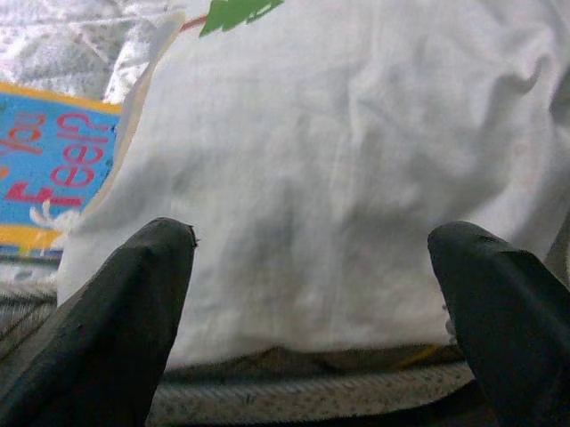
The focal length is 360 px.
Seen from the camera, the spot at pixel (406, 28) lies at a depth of 18.4 cm.
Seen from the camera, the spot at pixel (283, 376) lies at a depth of 25.1 cm.
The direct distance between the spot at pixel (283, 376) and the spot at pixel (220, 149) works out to 16.5 cm.
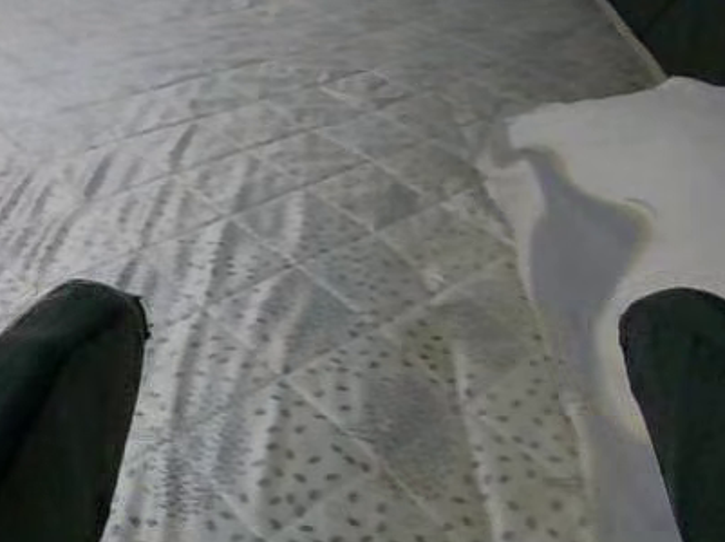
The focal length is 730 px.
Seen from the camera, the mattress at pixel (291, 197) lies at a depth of 75.1 cm.
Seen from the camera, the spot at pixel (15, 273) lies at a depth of 62.0 cm.
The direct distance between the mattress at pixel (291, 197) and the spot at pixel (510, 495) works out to 37.6 cm.
